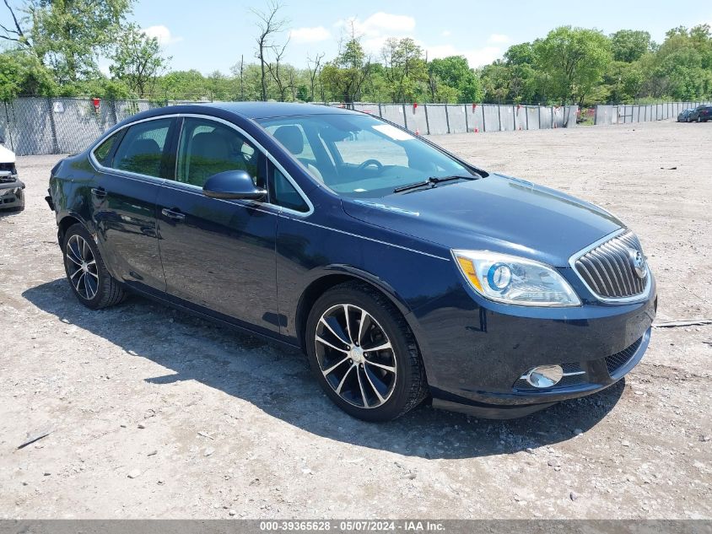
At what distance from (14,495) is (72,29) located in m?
39.5

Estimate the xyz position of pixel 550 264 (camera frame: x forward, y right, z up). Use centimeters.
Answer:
(297, 97, 1)

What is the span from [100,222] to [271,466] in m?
2.88

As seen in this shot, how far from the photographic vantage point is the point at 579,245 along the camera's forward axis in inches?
125

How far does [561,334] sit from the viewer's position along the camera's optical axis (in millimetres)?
2892

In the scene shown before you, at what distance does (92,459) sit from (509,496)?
2145mm

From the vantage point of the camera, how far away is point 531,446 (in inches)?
126

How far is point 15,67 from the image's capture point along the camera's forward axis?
78.8ft

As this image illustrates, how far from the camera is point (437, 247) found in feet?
9.89

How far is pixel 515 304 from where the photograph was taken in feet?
9.44

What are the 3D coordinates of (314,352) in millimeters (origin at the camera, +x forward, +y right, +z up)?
(3576, -249, -509)

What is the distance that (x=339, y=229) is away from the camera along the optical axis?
334cm

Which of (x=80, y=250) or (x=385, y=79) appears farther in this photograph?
(x=385, y=79)

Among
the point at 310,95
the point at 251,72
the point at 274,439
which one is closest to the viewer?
the point at 274,439

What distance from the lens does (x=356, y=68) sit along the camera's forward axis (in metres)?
50.4

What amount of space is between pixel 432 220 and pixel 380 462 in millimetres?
1291

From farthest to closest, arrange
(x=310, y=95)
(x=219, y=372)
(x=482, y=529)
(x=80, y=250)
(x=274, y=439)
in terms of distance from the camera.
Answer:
(x=310, y=95)
(x=80, y=250)
(x=219, y=372)
(x=274, y=439)
(x=482, y=529)

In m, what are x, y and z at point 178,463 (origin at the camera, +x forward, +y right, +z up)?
(3.11, -0.92, -1.02)

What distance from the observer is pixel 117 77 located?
130 feet

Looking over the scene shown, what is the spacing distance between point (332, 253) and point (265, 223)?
0.59 metres

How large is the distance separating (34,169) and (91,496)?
18534 millimetres
